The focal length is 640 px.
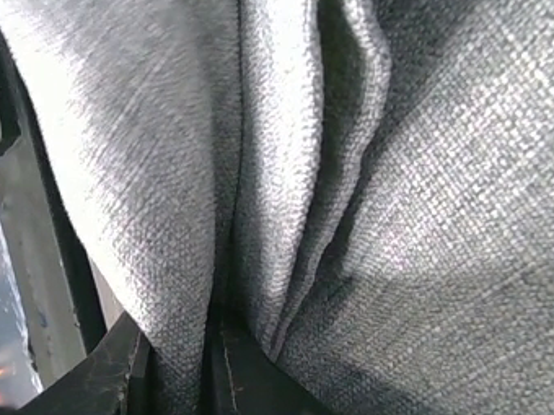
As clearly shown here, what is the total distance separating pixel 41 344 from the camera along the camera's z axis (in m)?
0.336

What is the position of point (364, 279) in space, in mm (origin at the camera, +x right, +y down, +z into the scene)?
(14, 11, 103)

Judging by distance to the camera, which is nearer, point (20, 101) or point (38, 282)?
point (20, 101)

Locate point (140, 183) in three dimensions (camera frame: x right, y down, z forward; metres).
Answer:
(-0.023, -0.004, 0.108)

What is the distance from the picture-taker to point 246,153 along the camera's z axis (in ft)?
0.392

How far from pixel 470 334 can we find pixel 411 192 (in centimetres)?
2.0

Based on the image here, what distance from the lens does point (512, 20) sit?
7.3 cm

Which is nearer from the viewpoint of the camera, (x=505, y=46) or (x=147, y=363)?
(x=505, y=46)

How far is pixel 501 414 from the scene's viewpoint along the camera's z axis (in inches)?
3.35

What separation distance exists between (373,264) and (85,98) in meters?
0.056

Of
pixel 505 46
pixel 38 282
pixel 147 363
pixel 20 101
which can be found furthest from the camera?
pixel 38 282

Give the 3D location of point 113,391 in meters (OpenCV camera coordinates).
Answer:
(-0.023, 0.026, 0.086)

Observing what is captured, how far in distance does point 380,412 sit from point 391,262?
0.028 metres

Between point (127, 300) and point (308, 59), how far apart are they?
51 millimetres

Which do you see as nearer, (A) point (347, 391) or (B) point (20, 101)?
(A) point (347, 391)

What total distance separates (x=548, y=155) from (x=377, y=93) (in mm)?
26

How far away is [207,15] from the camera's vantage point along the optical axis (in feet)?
0.376

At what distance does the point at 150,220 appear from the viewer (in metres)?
0.109

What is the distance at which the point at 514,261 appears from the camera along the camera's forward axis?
0.079 m

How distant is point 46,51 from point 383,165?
0.209 ft

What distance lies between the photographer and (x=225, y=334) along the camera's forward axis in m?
0.117

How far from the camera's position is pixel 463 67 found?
0.079m

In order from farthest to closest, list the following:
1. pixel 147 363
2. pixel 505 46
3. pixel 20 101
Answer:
1. pixel 20 101
2. pixel 147 363
3. pixel 505 46
